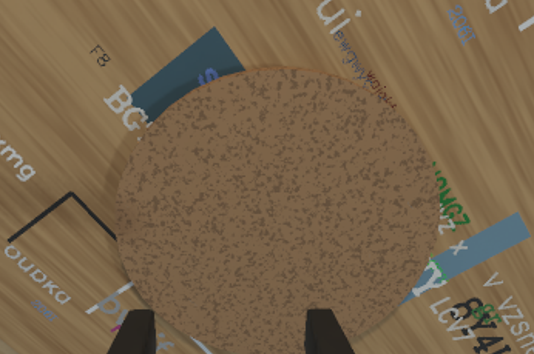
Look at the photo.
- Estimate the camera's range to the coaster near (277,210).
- Roughly 157 mm
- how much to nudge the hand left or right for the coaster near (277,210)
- Right 15 mm
